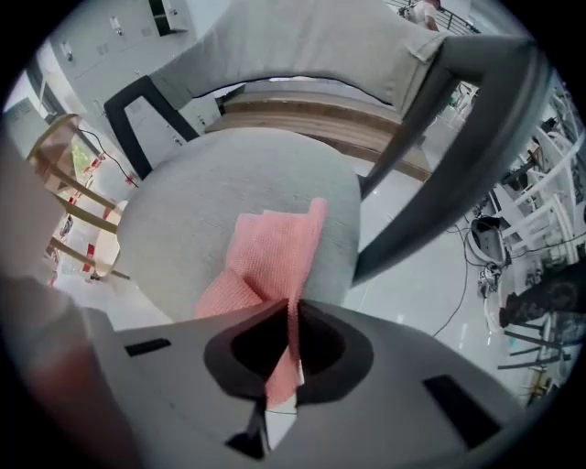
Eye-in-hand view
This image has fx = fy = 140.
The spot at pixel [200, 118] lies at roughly 82.5 centimeters from the camera.
